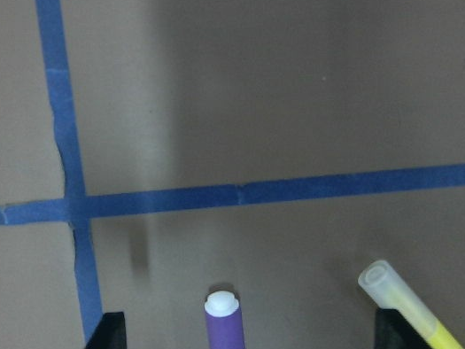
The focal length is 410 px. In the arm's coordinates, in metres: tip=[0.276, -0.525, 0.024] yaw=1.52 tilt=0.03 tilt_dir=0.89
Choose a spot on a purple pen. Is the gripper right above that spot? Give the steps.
Purple pen: pixel (227, 340)
Spot straight below the gripper: (242, 291)
Error right in the picture ~ -0.007 m
Error up in the picture ~ -0.020 m
Picture right, in the arm's axes = (cos(yaw), sin(yaw)) = (cos(1.52), sin(1.52)) = (0.051, 0.999)
Picture up, in the arm's axes = (-sin(yaw), cos(yaw)) = (-0.999, 0.051)
Move = error right * picture right + error up * picture up = -0.007 * (0.051, 0.999) + (-0.020) * (-0.999, 0.051) = (0.020, -0.008) m
Goal = tip + move = (0.276, -0.525) + (0.020, -0.008) = (0.296, -0.533) m
Distance to move = sqrt(0.020**2 + (-0.008)**2) = 0.022 m
Lined up (within 0.02 m)? 0.022 >= 0.02, so no
